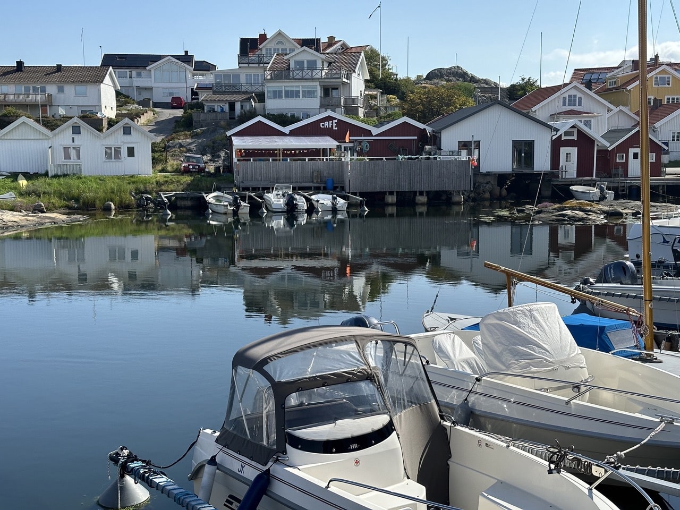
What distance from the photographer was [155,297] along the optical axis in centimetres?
2259

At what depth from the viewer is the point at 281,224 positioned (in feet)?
142

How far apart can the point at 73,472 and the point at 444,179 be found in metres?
45.1

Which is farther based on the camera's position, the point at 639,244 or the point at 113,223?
the point at 113,223

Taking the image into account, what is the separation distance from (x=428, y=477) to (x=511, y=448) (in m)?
0.94

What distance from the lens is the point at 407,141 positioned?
5659cm

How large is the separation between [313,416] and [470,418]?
363 cm

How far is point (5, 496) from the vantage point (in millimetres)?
9328

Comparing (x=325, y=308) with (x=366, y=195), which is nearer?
(x=325, y=308)

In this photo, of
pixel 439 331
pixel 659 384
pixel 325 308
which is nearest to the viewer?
pixel 659 384

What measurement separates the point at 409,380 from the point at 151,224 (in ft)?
122

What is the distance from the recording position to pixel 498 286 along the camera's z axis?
23.8 m

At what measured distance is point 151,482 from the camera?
27.6 feet

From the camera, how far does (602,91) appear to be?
73375 millimetres

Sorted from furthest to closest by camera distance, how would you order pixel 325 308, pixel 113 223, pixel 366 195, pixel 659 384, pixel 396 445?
1. pixel 366 195
2. pixel 113 223
3. pixel 325 308
4. pixel 659 384
5. pixel 396 445

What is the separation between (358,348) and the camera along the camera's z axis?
7.50 m

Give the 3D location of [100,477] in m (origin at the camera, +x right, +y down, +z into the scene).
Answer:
(-3.28, 3.05, 9.88)

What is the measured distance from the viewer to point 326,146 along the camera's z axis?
54125 mm

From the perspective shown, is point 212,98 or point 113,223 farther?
point 212,98

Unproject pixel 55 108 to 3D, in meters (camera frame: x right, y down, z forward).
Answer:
(-28.77, -14.86, 72.94)

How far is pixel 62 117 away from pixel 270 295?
55309 mm

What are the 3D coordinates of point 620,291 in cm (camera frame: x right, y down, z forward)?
(667, 87, 1717)

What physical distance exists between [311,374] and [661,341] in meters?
9.70
